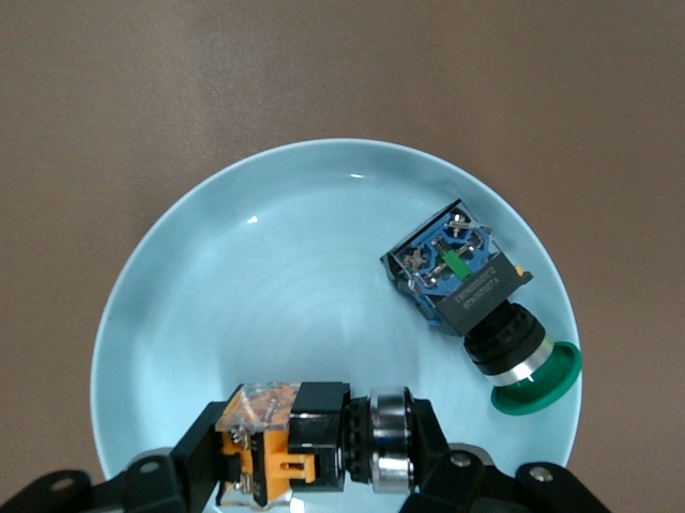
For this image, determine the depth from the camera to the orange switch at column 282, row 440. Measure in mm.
Around 129mm.
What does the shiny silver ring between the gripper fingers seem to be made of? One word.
Metal
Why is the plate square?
The plate isn't square; it is round.
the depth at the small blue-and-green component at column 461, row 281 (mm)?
141mm or so.
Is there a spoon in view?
No, there is no spoon in view.
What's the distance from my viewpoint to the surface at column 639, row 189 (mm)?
About 180mm from the camera.
